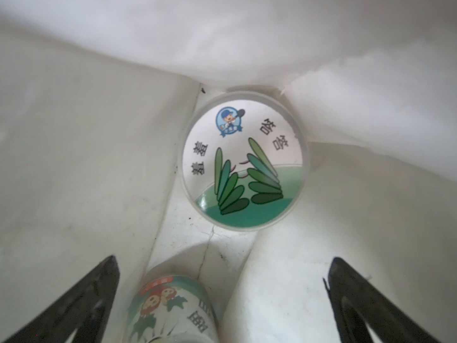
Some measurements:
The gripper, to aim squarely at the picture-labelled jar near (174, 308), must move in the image down.
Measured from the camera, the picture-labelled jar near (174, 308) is 6.5 inches away.
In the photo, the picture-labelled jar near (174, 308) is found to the left of the gripper.
